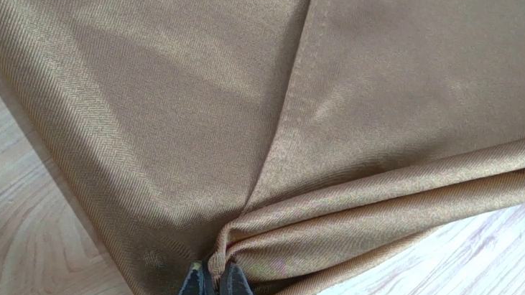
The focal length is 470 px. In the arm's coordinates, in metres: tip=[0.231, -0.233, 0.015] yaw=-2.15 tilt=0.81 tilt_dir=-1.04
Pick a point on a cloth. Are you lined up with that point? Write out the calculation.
Cloth: pixel (294, 105)
Spot straight below the gripper: (205, 268)
Offset right in the image ≈ 0.030 m
Offset up in the image ≈ 0.054 m
Image right, in the arm's axes = (cos(yaw), sin(yaw)) = (cos(-2.15), sin(-2.15)) = (-0.547, -0.837)
Image up, in the arm's axes = (-sin(yaw), cos(yaw)) = (0.837, -0.547)
Move = offset right × image right + offset up × image up = 0.030 × (-0.547, -0.837) + 0.054 × (0.837, -0.547) = (0.029, -0.055) m
Target = tip + move = (0.231, -0.233) + (0.029, -0.055) = (0.260, -0.288) m
Length of the move = √(0.029² + (-0.055)²) = 0.062 m
Lined up (within 0.02 m)? 0.062 ≥ 0.02, so no
